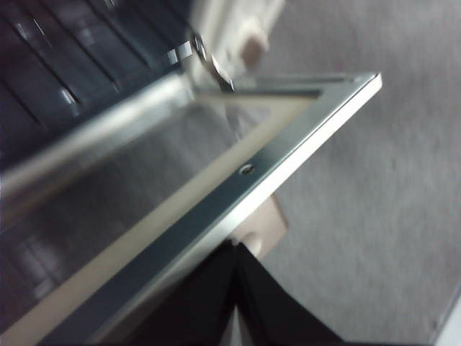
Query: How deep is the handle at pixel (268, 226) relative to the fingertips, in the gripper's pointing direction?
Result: 0.022 metres.
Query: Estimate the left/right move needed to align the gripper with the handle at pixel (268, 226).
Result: 0.013 metres to the right.
